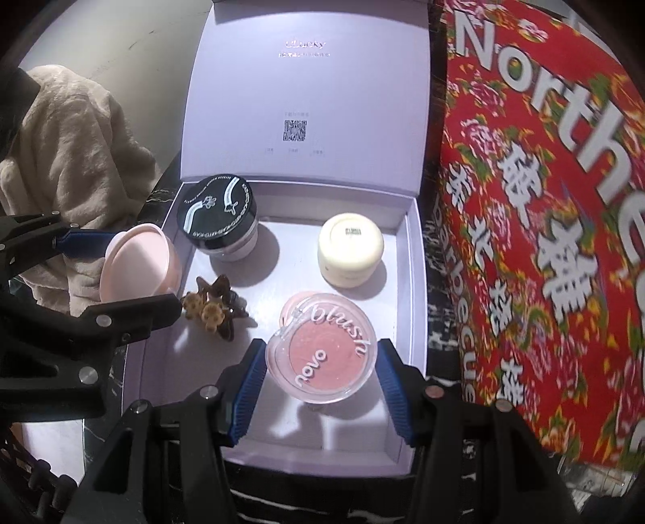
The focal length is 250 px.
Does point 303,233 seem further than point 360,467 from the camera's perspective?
Yes

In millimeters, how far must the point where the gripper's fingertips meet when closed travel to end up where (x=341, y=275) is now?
77

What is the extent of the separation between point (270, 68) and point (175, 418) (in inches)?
9.70

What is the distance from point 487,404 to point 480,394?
0.045 ft

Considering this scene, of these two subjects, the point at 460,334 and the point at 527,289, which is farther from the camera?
the point at 460,334

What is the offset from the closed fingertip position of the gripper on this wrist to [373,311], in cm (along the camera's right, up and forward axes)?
(4.7, 0.7, 8.8)

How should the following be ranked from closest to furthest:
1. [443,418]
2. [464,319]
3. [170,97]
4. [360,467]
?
[443,418], [360,467], [464,319], [170,97]

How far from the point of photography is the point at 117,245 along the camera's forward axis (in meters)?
0.118

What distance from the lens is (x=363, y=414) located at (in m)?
0.186

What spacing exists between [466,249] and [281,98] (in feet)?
0.656

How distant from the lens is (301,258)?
23.4cm

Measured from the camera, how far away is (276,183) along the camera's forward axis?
0.201 meters

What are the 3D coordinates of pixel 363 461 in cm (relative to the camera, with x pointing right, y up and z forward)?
(3.3, -13.8, 14.9)

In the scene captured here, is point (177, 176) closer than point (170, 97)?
Yes

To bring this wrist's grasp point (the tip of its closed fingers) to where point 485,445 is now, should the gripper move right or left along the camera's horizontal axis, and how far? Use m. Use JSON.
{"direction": "right", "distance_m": 0.052}

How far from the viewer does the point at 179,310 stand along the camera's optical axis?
0.372ft

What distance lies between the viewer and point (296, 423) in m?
0.183

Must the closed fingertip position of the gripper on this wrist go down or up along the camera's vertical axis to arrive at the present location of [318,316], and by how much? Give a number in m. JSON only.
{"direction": "up", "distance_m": 0.018}

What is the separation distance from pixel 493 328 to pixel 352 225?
0.135 metres

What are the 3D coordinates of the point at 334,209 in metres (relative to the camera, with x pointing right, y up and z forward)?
(0.014, 0.066, 0.229)

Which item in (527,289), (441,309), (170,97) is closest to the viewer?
(527,289)

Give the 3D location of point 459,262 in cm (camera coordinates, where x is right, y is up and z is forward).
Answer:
(12.5, 1.5, 19.7)

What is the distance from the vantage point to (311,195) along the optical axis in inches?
8.36

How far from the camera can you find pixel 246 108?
0.171 m

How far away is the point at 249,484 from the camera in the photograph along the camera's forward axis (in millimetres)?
161

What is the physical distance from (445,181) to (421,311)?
122mm

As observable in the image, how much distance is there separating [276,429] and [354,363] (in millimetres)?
121
